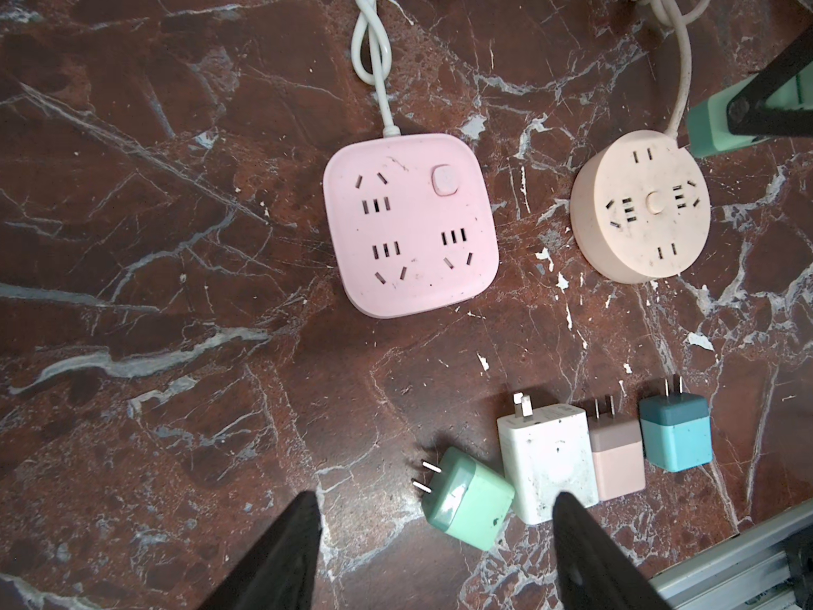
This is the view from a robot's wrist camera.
<question>What displacement of the blue plug located at (675, 436), in camera-frame left/right, up/down and forward/back, would make it coincide with the white plug located at (546, 463)?
[A] 10.1 cm to the left, 0.6 cm down, 3.0 cm back
[B] 10.1 cm to the right, 0.6 cm down, 3.0 cm back</question>
<answer>A</answer>
<question>In the wrist camera image, does the pink plug located at (618, 463) need to be moved right or left to be at the mint plug located at (470, 504)?
[A] right
[B] left</question>
<answer>B</answer>
<question>Is the mint plug located at (470, 504) too wide for fingers limited to a 2 cm opening?
[A] No
[B] Yes</question>
<answer>B</answer>
